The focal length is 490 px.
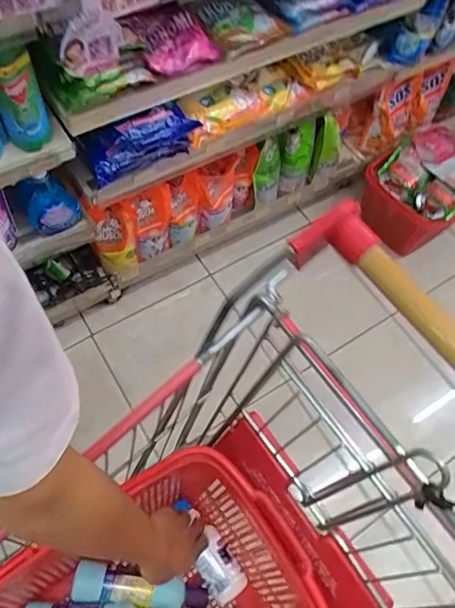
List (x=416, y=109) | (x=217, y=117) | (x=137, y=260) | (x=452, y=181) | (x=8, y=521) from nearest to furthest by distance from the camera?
(x=8, y=521)
(x=217, y=117)
(x=137, y=260)
(x=452, y=181)
(x=416, y=109)

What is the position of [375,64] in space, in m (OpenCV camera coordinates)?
(0.451, -0.728, 1.462)

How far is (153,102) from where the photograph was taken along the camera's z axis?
96.0cm

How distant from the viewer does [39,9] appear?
698 mm

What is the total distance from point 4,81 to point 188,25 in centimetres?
43.2

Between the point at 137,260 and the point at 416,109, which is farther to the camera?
the point at 416,109

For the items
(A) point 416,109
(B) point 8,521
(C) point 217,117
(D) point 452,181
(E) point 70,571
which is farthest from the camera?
(A) point 416,109

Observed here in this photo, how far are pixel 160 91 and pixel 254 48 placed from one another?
23.9 centimetres

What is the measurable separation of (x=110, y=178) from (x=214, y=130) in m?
0.286

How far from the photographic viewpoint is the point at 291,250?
0.445 metres

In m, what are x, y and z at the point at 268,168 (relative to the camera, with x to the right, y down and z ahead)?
(0.119, -0.400, 1.425)

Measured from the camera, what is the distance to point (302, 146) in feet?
4.893

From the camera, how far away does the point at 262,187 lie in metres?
1.463

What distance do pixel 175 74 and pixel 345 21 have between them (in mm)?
564

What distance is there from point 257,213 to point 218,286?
0.265m

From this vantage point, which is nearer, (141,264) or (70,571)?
(70,571)

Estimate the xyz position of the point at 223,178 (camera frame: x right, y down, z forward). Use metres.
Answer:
(-0.012, -0.356, 1.365)

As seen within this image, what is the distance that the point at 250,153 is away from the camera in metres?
1.390

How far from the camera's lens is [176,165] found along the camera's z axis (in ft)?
3.788

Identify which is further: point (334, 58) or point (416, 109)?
point (416, 109)

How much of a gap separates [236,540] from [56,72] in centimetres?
82.9

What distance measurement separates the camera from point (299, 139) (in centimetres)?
144.8

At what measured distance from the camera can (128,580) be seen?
71.4 cm
